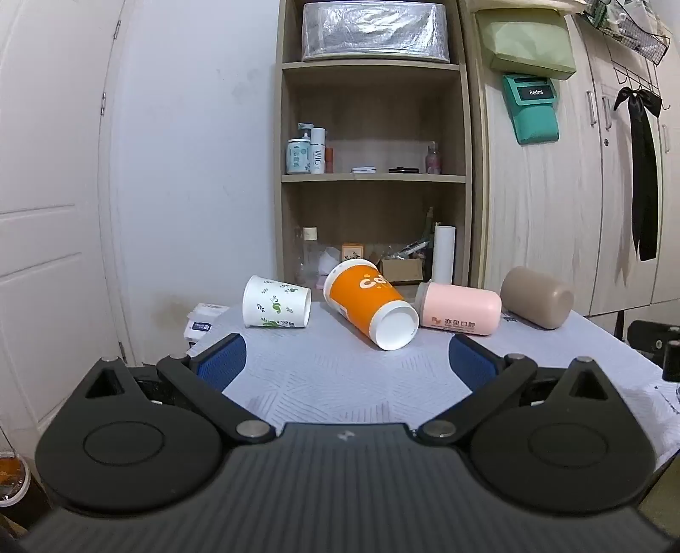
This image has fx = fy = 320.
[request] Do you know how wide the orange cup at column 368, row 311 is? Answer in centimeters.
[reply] Roughly 6.8 centimeters.
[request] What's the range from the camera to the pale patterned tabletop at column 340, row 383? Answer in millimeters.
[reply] About 295 millimeters.
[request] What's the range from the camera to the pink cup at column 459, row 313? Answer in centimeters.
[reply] 38.6 centimeters.
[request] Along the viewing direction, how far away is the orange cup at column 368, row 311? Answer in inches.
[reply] About 14.4 inches from the camera.
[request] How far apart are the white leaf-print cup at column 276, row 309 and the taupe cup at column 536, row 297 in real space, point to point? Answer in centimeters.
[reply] roughly 36.2 centimeters
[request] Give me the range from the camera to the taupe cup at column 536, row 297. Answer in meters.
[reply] Its depth is about 0.394 meters.
